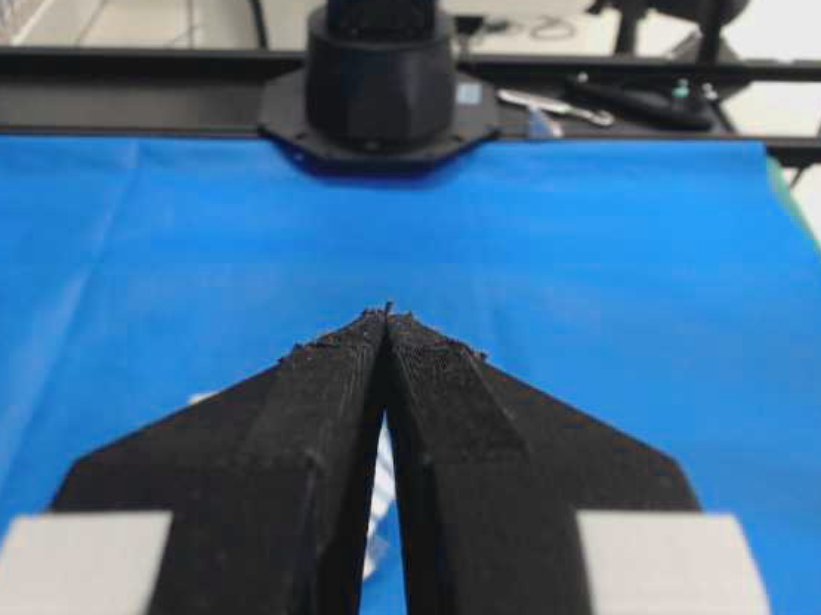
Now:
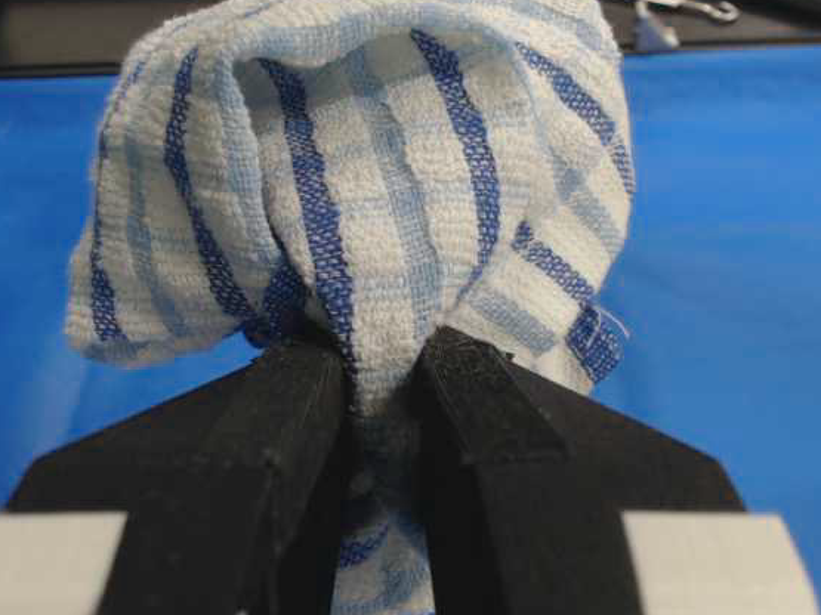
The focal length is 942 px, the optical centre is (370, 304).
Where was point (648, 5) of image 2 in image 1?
[540, 109]
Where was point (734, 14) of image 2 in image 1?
[610, 120]
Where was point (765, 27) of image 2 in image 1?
[637, 130]
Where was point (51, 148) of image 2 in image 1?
[37, 189]
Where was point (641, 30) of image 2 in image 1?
[532, 123]
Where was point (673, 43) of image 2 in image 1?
[558, 134]
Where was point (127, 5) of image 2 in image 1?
[105, 88]
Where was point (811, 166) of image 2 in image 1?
[666, 225]
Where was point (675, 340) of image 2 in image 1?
[553, 340]
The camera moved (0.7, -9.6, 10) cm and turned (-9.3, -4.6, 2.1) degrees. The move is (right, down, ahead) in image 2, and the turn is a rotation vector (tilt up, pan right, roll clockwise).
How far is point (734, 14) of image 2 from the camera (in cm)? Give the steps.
In image 1: (610, 120)
Lens distortion: small
With the camera's turn undone = (610, 120) rotated by (9.3, 4.6, -2.1) degrees = (696, -63)
Shift in y = -63 - 14 = -77 px
Pixels from centre = -63 - 304 = -367 px
Depth = (focal length * move down - pixels from centre * move ahead) / shift = (942 * (-9.6) - (-367) * 10) / (-77) = (-9043.2 - (-3670)) / (-77) = -5373.2 / (-77) = 69.8 cm
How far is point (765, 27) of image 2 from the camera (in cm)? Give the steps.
In image 1: (637, 130)
Lens distortion: small
With the camera's turn undone = (637, 130) rotated by (9.3, 4.6, -2.1) degrees = (726, -54)
Shift in y = -54 - 27 = -81 px
Pixels from centre = -54 - 304 = -358 px
Depth = (focal length * move down - pixels from centre * move ahead) / shift = (942 * (-9.6) - (-358) * 10) / (-81) = (-9043.2 - (-3580)) / (-81) = -5463.2 / (-81) = 67.4 cm
